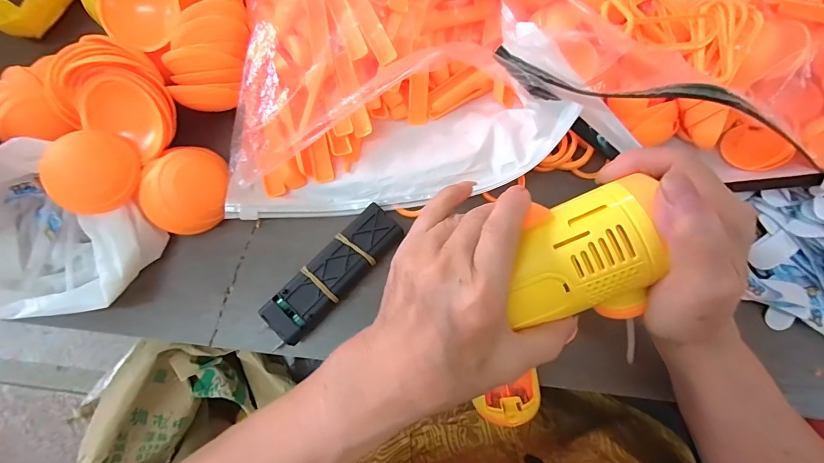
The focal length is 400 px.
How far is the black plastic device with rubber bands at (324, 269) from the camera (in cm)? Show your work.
Opposite edges: (274, 331), (390, 216)
Actual size ~ 11.4 cm
Apparent size = sqrt((390 - 274)**2 + (331 - 216)**2) = 163 px
Distance = focal length * actual size / apparent size = 400 * 11.4 / 163 = 28.0 cm
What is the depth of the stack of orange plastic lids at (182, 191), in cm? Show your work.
Opposite edges: (137, 189), (227, 189)
Actual size ~ 6.3 cm
Apparent size = 227 - 137 = 90 px
Distance = focal length * actual size / apparent size = 400 * 6.3 / 90 = 28.0 cm
